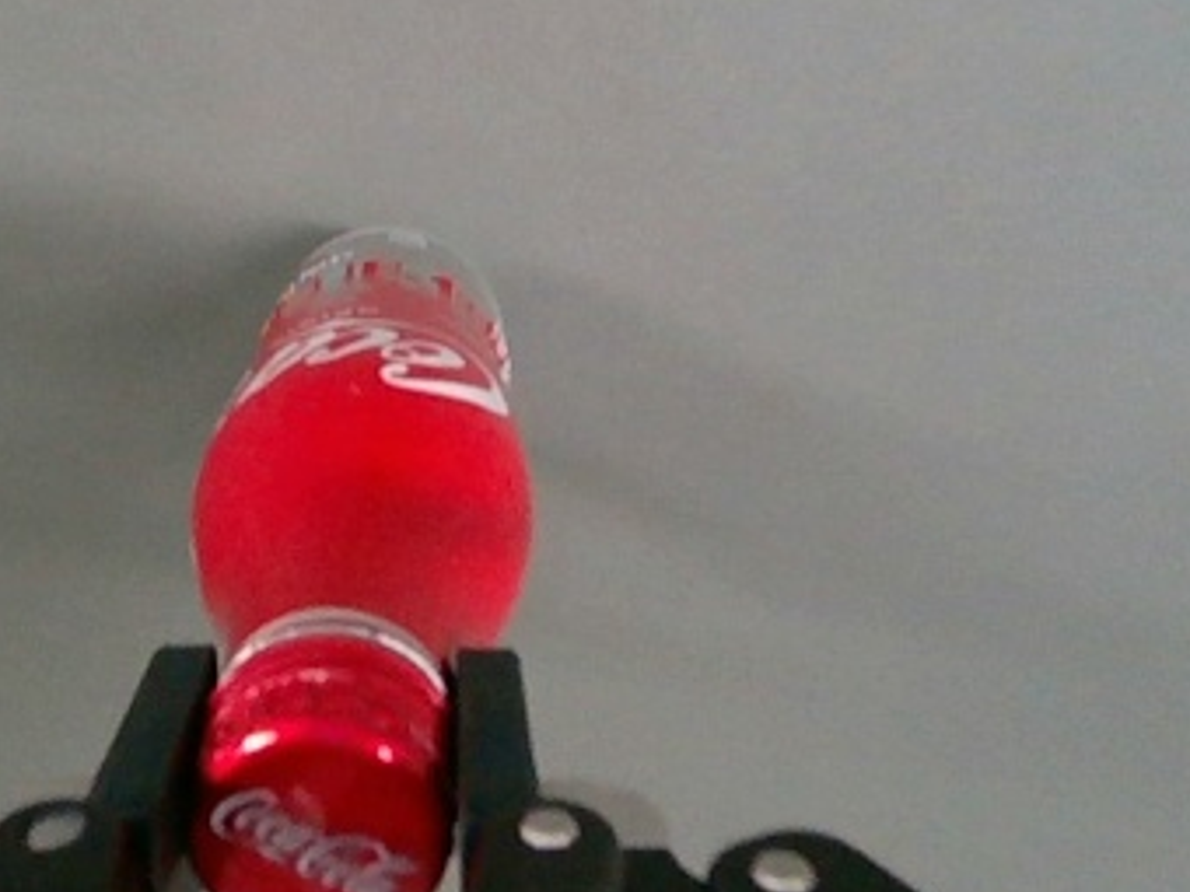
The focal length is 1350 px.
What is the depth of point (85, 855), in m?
0.11
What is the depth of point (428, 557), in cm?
16.1
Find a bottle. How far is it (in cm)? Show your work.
Location: (365, 491)
Opposite edges: (204, 589), (516, 589)
Size in the image = 516 - 204 = 312 px
Real size ≈ 4.0 cm
Distance = focal length · real size / size in the image = 1350 · 4.0 / 312 = 17.3 cm
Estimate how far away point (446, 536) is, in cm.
16.6
